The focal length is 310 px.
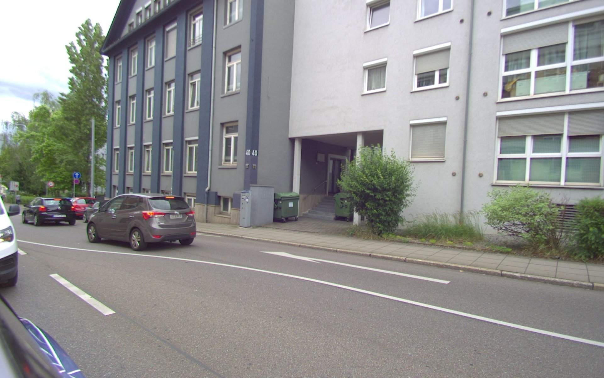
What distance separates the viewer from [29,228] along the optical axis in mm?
14917

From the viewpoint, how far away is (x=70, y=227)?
15485 mm

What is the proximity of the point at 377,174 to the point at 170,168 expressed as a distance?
15.2 meters

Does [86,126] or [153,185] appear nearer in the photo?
[153,185]

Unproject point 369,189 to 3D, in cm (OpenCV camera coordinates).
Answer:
(244, 5, 1056)

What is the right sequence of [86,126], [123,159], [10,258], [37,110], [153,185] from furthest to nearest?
[37,110]
[86,126]
[123,159]
[153,185]
[10,258]

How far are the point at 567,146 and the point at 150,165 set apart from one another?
72.8 feet

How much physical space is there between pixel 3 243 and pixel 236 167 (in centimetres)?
1139

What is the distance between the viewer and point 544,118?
32.6 ft

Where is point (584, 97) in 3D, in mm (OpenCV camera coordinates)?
(8400, -2568, 9196)

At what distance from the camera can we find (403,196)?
10.4 meters

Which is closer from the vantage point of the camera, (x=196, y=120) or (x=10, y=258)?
(x=10, y=258)

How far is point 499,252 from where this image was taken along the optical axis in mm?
8249

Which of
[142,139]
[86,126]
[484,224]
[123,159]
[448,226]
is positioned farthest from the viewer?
[86,126]

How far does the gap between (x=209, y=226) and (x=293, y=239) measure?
3.28 meters

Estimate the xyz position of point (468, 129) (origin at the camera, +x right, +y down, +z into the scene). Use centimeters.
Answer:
(613, -204, 1122)

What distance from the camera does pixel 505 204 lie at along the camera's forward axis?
27.6 feet

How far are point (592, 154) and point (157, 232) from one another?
1248 cm

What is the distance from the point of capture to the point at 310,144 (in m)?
18.5

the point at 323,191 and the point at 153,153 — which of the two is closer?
the point at 323,191

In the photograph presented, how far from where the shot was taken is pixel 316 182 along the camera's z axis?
751 inches

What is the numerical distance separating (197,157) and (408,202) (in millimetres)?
14345

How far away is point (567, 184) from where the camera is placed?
9460 mm
